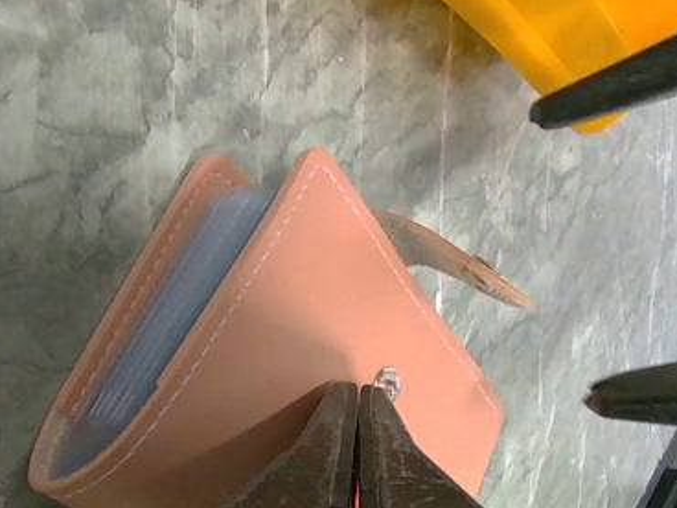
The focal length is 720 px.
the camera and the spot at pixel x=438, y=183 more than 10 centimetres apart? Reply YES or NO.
YES
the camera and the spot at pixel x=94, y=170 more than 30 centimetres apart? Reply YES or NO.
NO
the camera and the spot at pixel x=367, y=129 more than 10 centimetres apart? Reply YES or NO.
YES
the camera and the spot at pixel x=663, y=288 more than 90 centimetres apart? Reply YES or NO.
NO
